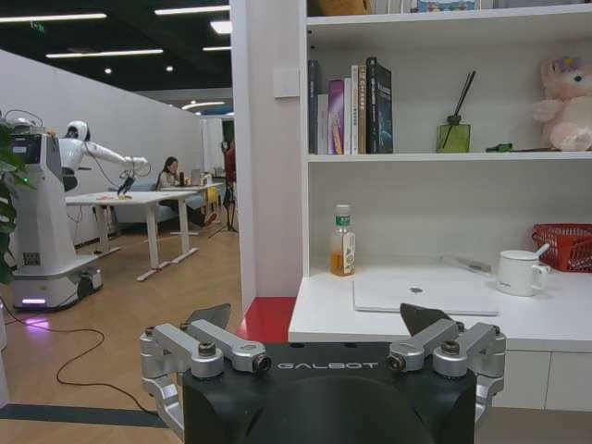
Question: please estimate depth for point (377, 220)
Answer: about 123.7 cm

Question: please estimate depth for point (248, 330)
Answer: about 103.6 cm

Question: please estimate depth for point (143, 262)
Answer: about 397.7 cm

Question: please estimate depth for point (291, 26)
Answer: about 113.3 cm

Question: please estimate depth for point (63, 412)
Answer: about 163.0 cm

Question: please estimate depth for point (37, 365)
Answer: about 200.7 cm

